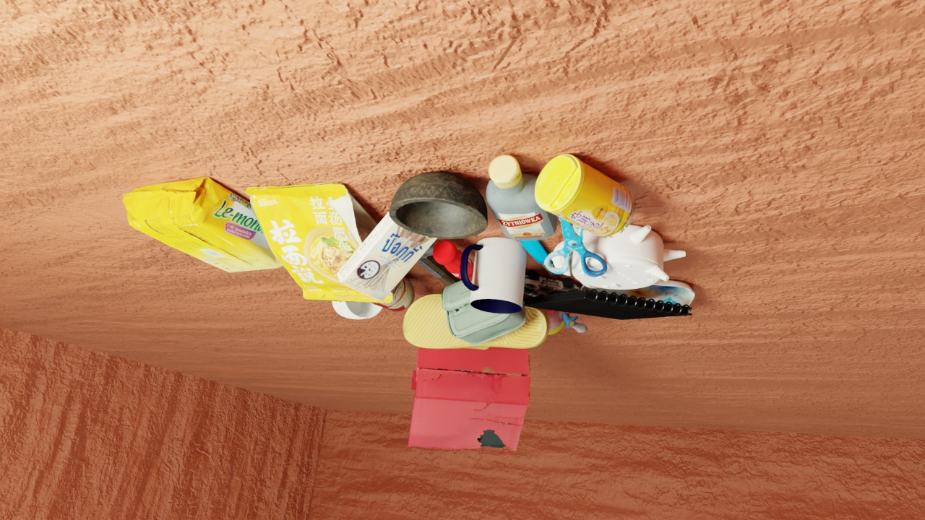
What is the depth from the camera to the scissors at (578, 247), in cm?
85.4
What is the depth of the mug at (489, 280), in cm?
99.8
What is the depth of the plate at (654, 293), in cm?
115.4
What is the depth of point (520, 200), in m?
0.78
